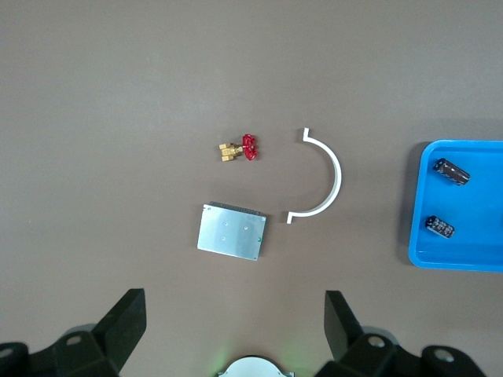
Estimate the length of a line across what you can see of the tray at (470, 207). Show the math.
Physical size: about 26.3 cm
Edge pixels: (455, 140), (455, 269)
Apparent size = 269 - 140 = 129 px
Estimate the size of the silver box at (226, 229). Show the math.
Physical size: about 13.0 cm
Edge pixels: (200, 224), (262, 237)
Apparent size = sqrt((262 - 200)^2 + (237 - 224)^2) = 63 px
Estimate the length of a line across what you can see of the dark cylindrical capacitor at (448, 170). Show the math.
Physical size: about 6.9 cm
Edge pixels: (436, 162), (467, 182)
Apparent size = sqrt((467 - 436)^2 + (182 - 162)^2) = 37 px
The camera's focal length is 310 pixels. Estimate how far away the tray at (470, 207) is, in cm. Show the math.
Depth = focal length * physical size / apparent size = 310 * 26.3 / 129 = 63.2 cm
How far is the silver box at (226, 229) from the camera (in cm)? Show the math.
Depth = focal length * physical size / apparent size = 310 * 13.0 / 63 = 64.0 cm
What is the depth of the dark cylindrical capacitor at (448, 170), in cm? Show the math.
Depth = focal length * physical size / apparent size = 310 * 6.9 / 37 = 57.8 cm
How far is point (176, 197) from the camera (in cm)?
66.2
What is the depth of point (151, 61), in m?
0.609
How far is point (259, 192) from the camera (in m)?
0.648
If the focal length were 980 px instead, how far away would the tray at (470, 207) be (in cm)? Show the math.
Depth = focal length * physical size / apparent size = 980 * 26.3 / 129 = 199.8 cm
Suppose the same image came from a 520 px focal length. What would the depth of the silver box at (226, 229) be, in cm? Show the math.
Depth = focal length * physical size / apparent size = 520 * 13.0 / 63 = 107.3 cm
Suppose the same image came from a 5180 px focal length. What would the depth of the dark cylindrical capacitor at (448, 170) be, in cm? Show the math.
Depth = focal length * physical size / apparent size = 5180 * 6.9 / 37 = 966.0 cm
